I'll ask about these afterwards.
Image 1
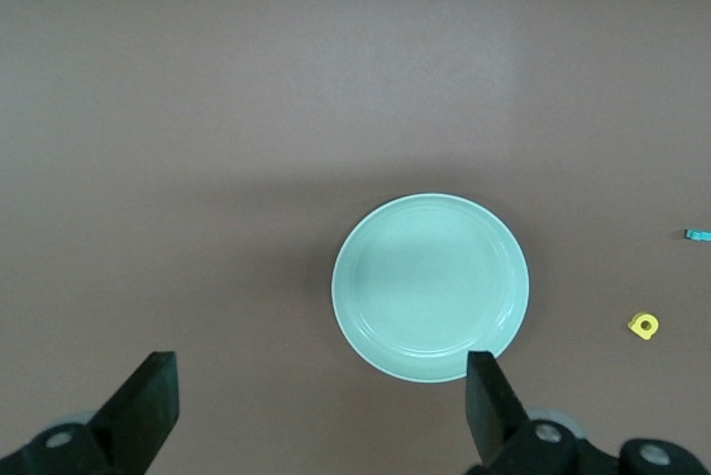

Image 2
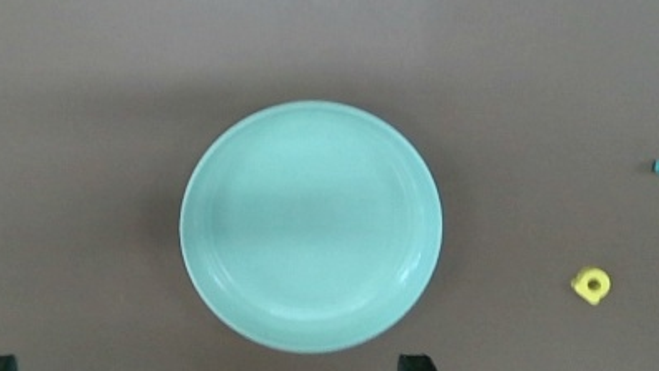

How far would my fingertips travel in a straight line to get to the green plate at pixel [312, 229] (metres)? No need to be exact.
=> 0.35 m
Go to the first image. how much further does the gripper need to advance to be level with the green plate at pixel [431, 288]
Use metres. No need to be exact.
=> 0.34 m
